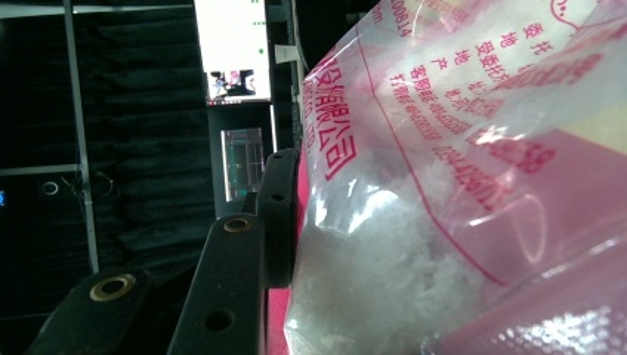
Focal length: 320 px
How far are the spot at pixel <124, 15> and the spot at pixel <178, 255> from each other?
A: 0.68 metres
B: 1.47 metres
B

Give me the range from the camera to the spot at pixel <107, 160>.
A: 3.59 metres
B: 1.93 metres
B

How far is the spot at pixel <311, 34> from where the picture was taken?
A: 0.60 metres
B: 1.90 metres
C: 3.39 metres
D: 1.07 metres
D

